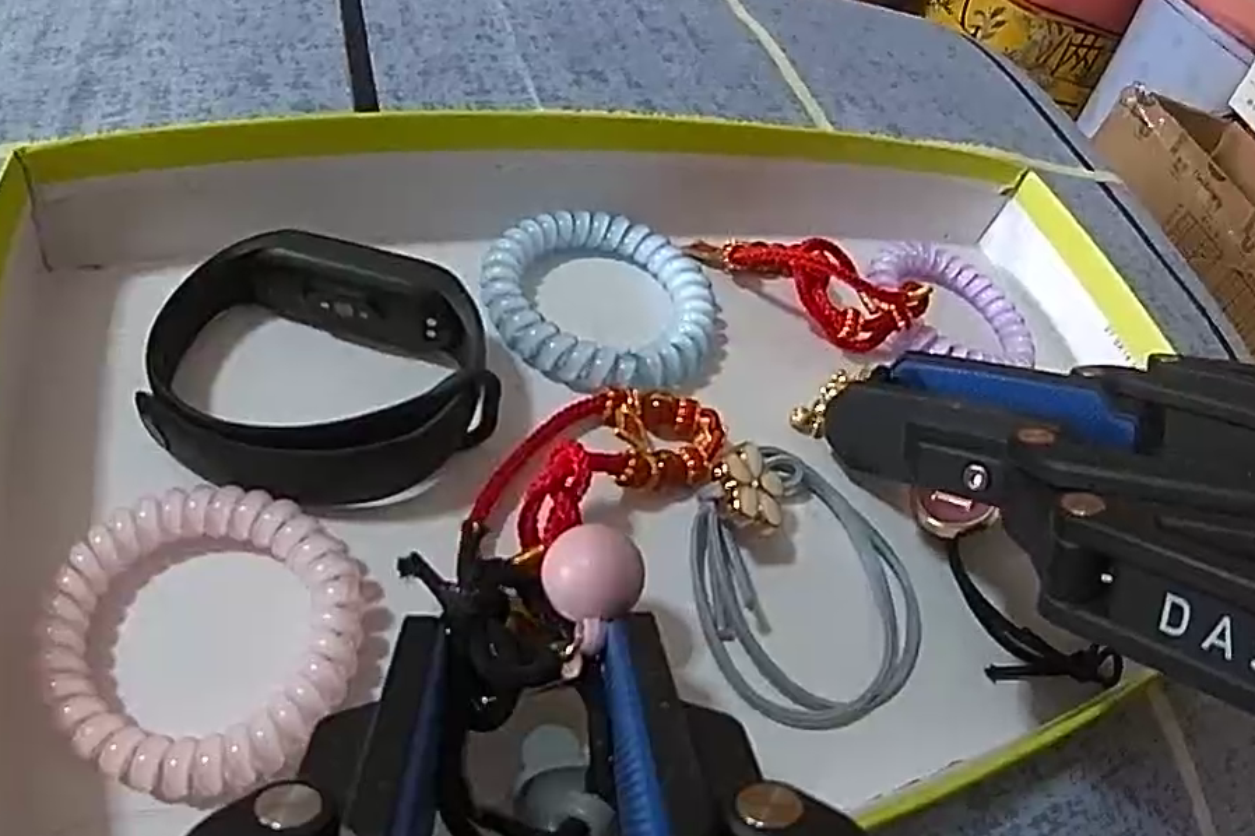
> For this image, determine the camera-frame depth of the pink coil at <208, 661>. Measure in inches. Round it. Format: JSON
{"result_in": 5}
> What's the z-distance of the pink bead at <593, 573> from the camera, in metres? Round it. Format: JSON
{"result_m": 0.12}
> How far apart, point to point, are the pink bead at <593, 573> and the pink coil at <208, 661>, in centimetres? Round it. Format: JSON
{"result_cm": 6}
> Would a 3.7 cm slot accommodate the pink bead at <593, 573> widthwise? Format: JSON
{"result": true}
